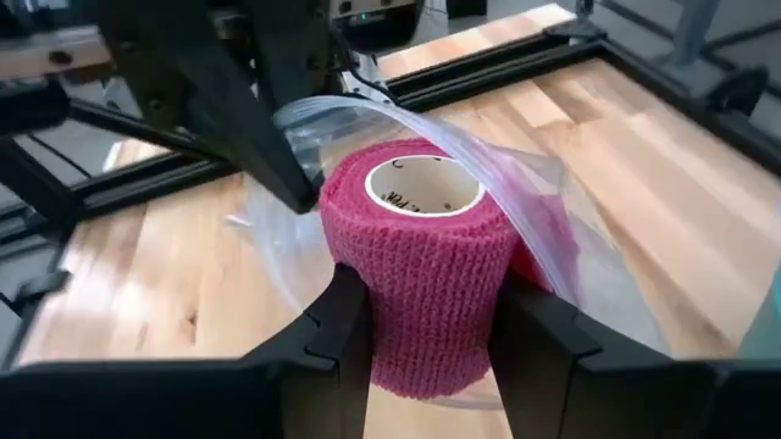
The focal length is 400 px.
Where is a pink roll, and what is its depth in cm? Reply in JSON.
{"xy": [430, 262], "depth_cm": 8.0}
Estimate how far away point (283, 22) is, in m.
0.13
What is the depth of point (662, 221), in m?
0.34
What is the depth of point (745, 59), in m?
1.54
